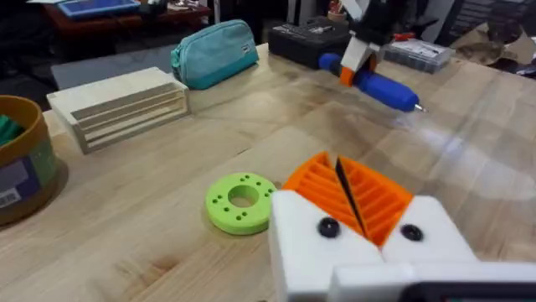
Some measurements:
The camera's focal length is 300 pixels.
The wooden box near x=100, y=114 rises 2 inches from the table.
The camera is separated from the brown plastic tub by 13 inches.
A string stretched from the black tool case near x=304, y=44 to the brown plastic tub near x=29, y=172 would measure 23 inches.
